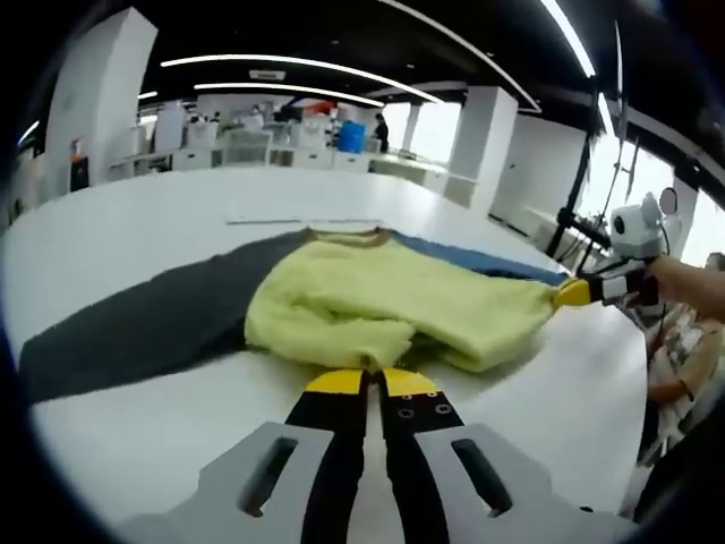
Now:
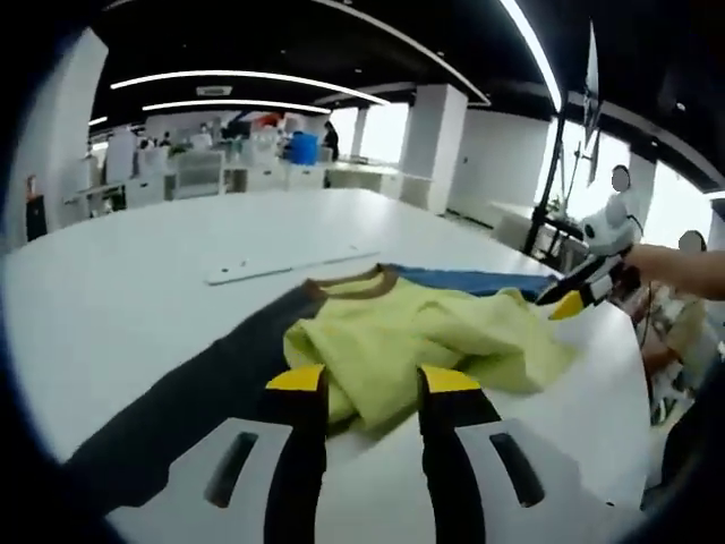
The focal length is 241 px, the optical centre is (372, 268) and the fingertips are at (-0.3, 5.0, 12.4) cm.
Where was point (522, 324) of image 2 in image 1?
[514, 304]
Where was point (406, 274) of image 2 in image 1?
[401, 239]
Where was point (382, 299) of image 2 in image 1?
[368, 251]
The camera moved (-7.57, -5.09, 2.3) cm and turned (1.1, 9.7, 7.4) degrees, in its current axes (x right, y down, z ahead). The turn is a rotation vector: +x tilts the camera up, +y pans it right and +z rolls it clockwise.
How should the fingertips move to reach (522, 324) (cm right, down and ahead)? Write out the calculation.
Match in image 1: (514, 304)
Lens distortion: too large to triangulate
Depth by eye: about 26.8 cm
Right of the camera: about 20.0 cm
Down from the camera: about 7.5 cm
From the fingertips = (right, down, depth) - fingertips = (20.0, 7.5, 26.8) - (-0.3, 5.0, 12.4) = (20.3, 2.5, 14.4) cm
Would closing now pinch that exact spot? no
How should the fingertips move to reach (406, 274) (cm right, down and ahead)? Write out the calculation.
Match in image 1: (401, 239)
Lens distortion: small
With the camera's turn undone = (401, 239) rotated by (-1.1, -9.7, -7.4) degrees = (356, 243)
Parallax in x = 356 - 406 = -50 px
Pixels from centre = 356 - 372 = -16 px
Depth = (focal length * move right - pixels from centre * move ahead) / parallax = (241 * (-7.57) - (-16) * 2.3) / (-50) = (-1824.37 - (-36.8)) / (-50) = -1787.57 / (-50) = 35.8 cm
Right of the camera = (x - centre x) * depth / focal length = (406 - 372) * 35.8 / 241 = 5.1 cm
Down from the camera = (y - centre y) * depth / focal length = (274 - 268) * 35.8 / 241 = 0.9 cm
From the fingertips = (right, down, depth) - fingertips = (5.1, 0.9, 35.8) - (-0.3, 5.0, 12.4) = (5.4, -4.1, 23.4) cm
Would closing now pinch that exact spot? no
